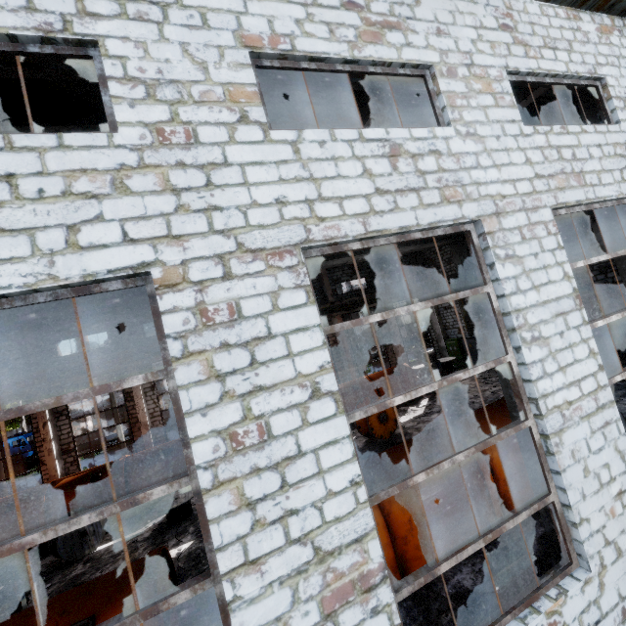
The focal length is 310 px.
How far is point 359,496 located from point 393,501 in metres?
4.03

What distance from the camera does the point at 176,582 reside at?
270 inches

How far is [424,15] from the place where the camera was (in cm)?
496

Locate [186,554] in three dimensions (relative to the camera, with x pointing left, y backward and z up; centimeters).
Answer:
(396, -977, -753)

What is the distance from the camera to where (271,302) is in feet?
11.3

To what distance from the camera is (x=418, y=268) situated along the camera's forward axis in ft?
86.9

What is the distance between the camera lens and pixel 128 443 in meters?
32.6

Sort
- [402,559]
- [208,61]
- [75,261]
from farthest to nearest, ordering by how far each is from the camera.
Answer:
[402,559] > [208,61] > [75,261]

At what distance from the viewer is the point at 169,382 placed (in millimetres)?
3133

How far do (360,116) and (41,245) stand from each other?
24.4ft

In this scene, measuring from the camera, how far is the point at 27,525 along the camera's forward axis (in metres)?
12.9

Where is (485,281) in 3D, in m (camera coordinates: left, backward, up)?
(-2.59, -4.70, 0.48)

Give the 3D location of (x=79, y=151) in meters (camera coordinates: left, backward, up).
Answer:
(2.29, -3.07, 1.59)

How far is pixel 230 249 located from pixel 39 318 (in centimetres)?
244

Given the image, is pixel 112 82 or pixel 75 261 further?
pixel 112 82

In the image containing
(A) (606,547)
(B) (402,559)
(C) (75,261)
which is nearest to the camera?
(C) (75,261)

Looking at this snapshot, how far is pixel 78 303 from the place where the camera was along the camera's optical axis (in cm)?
355

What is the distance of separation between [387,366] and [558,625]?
35117mm

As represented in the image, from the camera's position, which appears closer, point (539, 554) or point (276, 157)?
point (276, 157)

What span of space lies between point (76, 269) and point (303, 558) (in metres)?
3.56

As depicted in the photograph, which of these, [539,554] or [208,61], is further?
[539,554]

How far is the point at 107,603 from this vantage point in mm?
5227

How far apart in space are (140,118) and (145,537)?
13627mm
